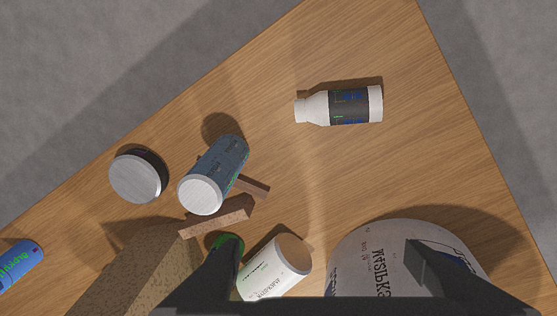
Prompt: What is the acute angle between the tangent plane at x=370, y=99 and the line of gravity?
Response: 60°.

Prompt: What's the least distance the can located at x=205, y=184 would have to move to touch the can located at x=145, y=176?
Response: 85 millimeters.

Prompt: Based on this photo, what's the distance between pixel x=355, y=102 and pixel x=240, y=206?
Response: 221 millimeters.

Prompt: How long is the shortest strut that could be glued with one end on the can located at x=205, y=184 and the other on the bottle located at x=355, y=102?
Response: 85 millimeters.

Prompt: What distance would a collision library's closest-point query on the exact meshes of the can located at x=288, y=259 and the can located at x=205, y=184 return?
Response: 116 millimeters.

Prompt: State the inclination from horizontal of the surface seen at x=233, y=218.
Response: 0°.

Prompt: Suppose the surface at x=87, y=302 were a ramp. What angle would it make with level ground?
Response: 90°.

